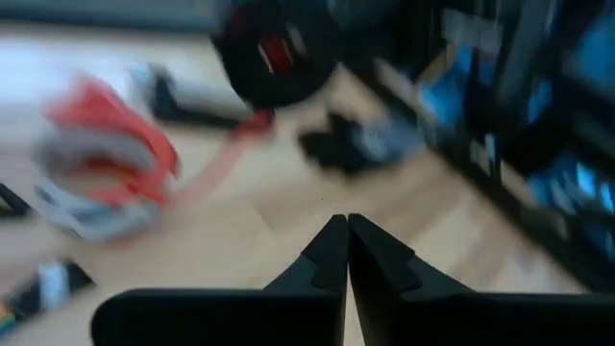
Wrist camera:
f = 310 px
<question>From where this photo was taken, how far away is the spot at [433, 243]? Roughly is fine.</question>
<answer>Around 15 inches.</answer>
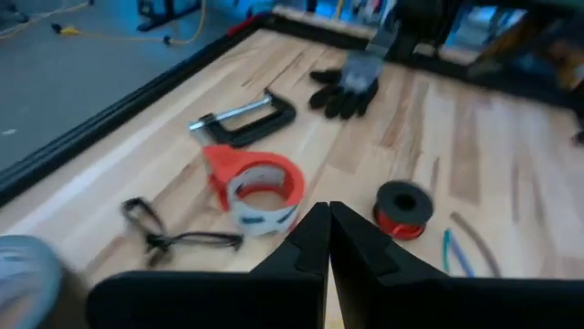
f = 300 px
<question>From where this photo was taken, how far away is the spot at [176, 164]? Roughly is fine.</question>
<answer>Around 17 inches.</answer>
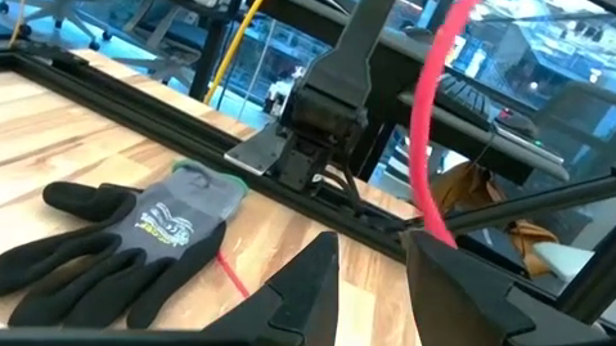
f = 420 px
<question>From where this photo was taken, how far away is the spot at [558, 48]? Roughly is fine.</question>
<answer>Around 116 inches.</answer>
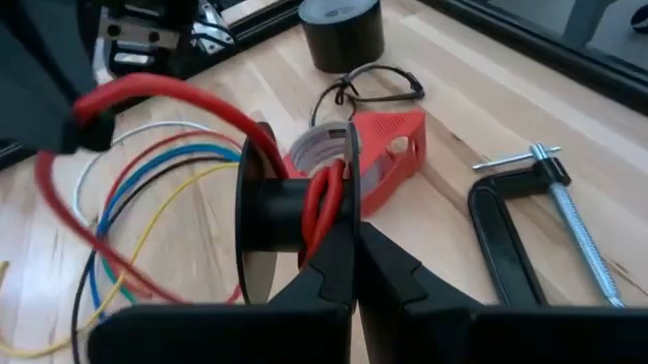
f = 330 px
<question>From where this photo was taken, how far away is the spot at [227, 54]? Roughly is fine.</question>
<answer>Around 21 inches.</answer>
